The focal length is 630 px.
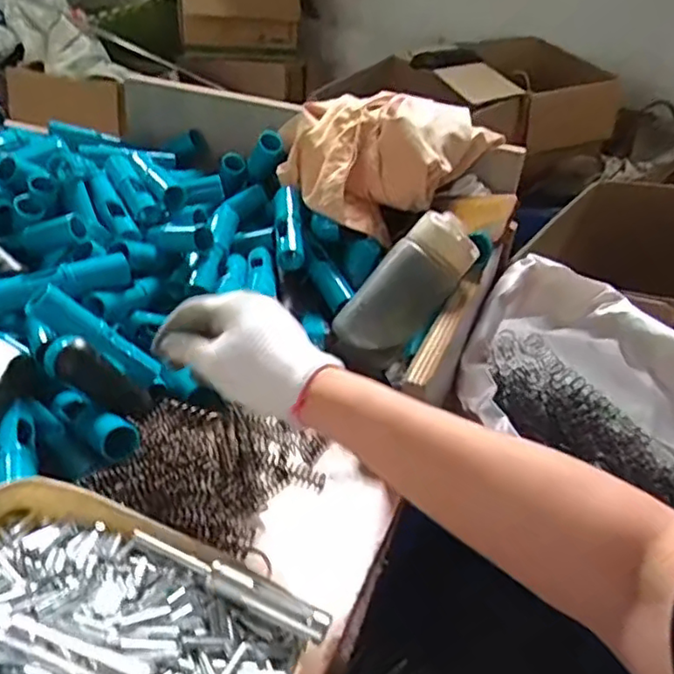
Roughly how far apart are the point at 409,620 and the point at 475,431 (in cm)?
43.2

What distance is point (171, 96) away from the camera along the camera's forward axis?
0.950m

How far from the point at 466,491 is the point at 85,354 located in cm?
30.5

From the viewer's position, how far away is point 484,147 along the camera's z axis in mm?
815

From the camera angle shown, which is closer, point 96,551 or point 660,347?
point 96,551

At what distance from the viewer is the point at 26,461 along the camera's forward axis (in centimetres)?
46.8

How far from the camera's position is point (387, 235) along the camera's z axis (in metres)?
0.758

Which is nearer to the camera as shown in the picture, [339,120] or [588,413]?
[339,120]

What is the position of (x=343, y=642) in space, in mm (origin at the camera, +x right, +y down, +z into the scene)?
(4, 203, 421)

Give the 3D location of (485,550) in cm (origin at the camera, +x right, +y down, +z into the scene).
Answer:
(8.8, 12.6, 37.3)

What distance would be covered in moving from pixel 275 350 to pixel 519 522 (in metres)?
0.175

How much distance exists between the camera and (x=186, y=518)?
49.6cm

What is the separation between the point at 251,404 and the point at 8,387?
23.9cm

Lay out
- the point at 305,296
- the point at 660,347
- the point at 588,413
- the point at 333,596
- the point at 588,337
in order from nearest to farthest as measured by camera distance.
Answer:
1. the point at 333,596
2. the point at 305,296
3. the point at 660,347
4. the point at 588,337
5. the point at 588,413

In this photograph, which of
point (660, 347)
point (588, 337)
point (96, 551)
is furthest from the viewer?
point (588, 337)

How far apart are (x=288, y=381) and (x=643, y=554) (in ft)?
0.707

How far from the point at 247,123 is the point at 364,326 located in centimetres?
48.9

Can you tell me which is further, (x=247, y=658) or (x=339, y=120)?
(x=339, y=120)

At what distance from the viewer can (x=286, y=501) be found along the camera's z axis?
2.218 feet

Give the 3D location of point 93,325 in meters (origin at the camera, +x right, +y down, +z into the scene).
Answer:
(-0.209, -0.010, 0.542)

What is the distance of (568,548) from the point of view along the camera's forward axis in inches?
13.37

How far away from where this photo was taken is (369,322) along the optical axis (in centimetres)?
63.8

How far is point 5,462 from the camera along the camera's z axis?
464mm
